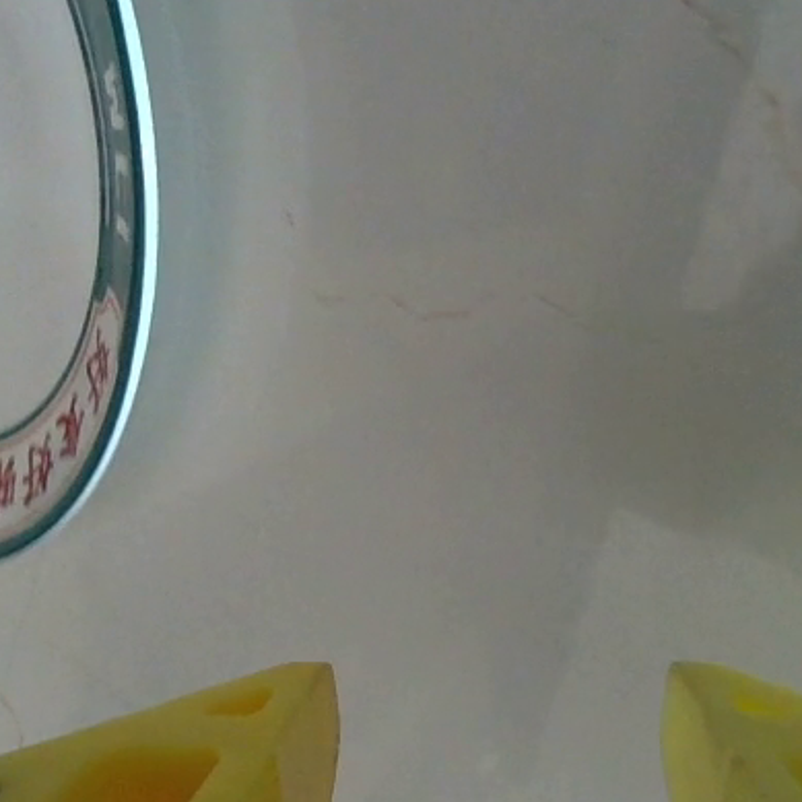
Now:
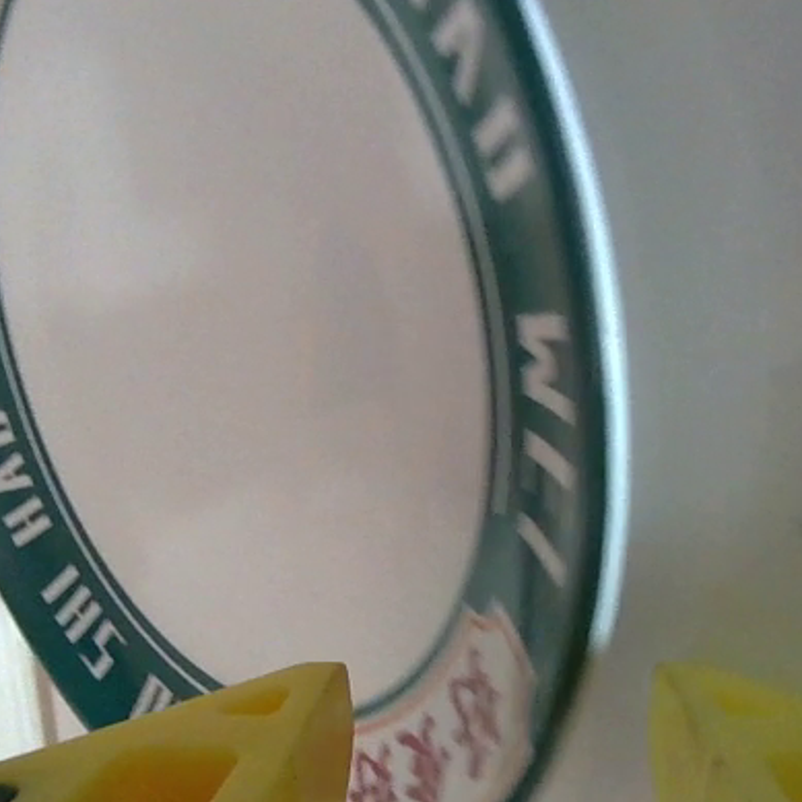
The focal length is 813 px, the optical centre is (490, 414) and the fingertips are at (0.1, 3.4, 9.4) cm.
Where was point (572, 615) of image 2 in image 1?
[132, 259]
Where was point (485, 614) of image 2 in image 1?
[103, 301]
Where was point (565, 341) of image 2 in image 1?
[122, 79]
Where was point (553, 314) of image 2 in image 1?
[115, 62]
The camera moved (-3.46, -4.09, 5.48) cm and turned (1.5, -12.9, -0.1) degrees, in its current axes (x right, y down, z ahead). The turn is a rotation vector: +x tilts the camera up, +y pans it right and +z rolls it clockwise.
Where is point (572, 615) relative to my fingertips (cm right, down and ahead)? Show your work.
Same point in image 1: (132, 259)
Lens distortion: small
Without the rotation = (132, 259) rotated by (-1.5, 12.9, 0.1) degrees = (335, 290)
Parallax in y = 290 - 615 = -325 px
Pixels from centre = 290 - 414 = -124 px
Depth = (focal length × move down - pixels from centre × move ahead) / parallax = (813 × (-4.09) - (-124) × 5.48) / (-325) = (-3325.17 - (-679.52)) / (-325) = -2645.65 / (-325) = 8.1 cm
Right of the camera = (x - centre x) × depth / focal length = (572 - 490) × 8.1 / 813 = 0.8 cm
Down from the camera = (y - centre y) × depth / focal length = (615 - 414) × 8.1 / 813 = 2.0 cm
Offset = (right, down, depth) - fingertips = (0.8, 2.0, 8.1) - (0.1, 3.4, 9.4) = (0.7, -1.4, -1.3) cm
Between the fingers? maybe
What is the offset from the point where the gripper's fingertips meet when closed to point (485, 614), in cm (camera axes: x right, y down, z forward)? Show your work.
Same point in image 1: (103, 301)
Lens distortion: small
Without the rotation = (103, 301) rotated by (-1.5, 12.9, 0.1) degrees = (310, 330)
Parallax in y = 330 - 614 = -284 px
Pixels from centre = 330 - 414 = -84 px
Depth = (focal length × move down - pixels from centre × move ahead) / parallax = (813 × (-4.09) - (-84) × 5.48) / (-284) = (-3325.17 - (-460.32)) / (-284) = -2864.85 / (-284) = 10.1 cm
Right of the camera = (x - centre x) × depth / focal length = (485 - 490) × 10.1 / 813 = -0.1 cm
Down from the camera = (y - centre y) × depth / focal length = (614 - 414) × 10.1 / 813 = 2.5 cm
Offset = (right, down, depth) - fingertips = (-0.1, 2.5, 10.1) - (0.1, 3.4, 9.4) = (-0.2, -0.9, 0.7) cm
Between the fingers? maybe
